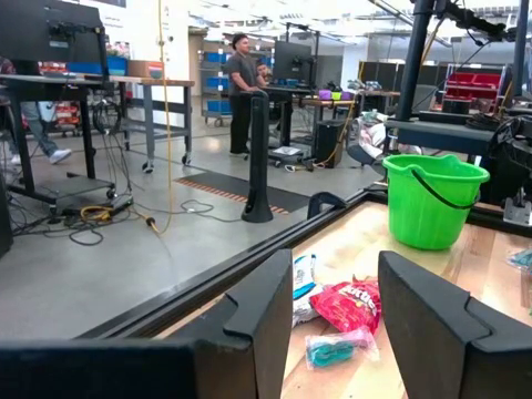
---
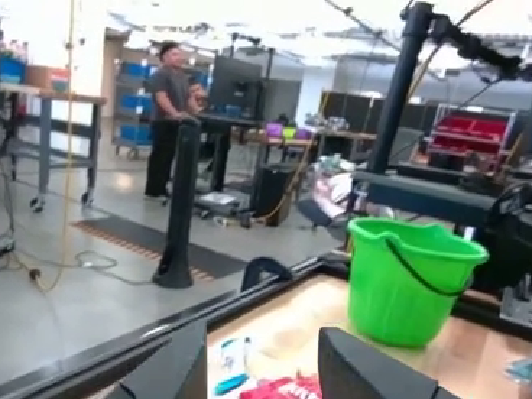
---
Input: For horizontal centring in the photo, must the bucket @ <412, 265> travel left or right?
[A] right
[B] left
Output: B
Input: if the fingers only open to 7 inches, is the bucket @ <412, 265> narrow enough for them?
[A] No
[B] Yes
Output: B
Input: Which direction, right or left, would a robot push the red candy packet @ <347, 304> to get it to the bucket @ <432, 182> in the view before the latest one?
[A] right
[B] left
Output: A
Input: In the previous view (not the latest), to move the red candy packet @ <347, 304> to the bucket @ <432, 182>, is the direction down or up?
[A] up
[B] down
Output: A
